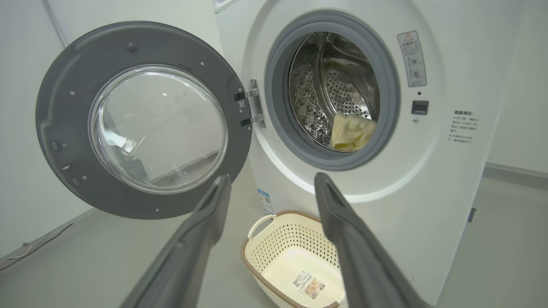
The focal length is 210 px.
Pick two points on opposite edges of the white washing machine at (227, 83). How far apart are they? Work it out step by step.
True size ≈ 68.2 cm
Opposite edges: (75, 40), (486, 157)
Size in the image = √((486 - 75)² + (157 - 40)²) = 427 px
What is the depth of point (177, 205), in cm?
53.8
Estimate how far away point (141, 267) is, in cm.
70.8
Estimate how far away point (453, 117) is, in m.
0.28
